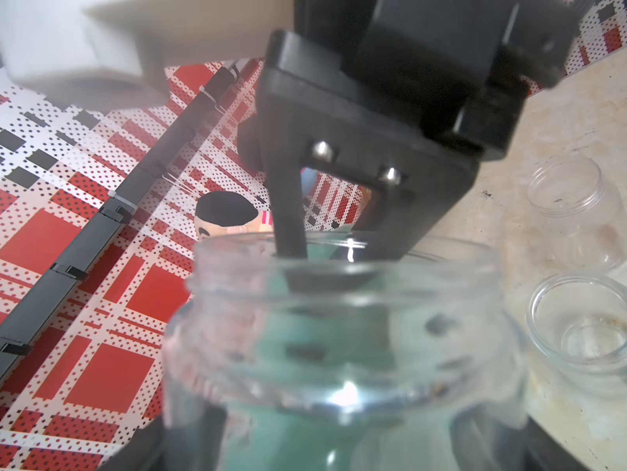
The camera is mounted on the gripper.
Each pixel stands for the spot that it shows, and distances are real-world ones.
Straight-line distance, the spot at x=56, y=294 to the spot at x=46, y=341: 6.7 cm.
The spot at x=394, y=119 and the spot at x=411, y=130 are 0.5 cm apart.
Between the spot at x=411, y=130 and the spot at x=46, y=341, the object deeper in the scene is the spot at x=46, y=341.
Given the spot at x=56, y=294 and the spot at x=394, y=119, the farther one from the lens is the spot at x=56, y=294.
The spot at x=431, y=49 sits 5.3 cm from the camera.
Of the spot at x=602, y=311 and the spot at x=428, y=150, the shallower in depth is the spot at x=428, y=150.
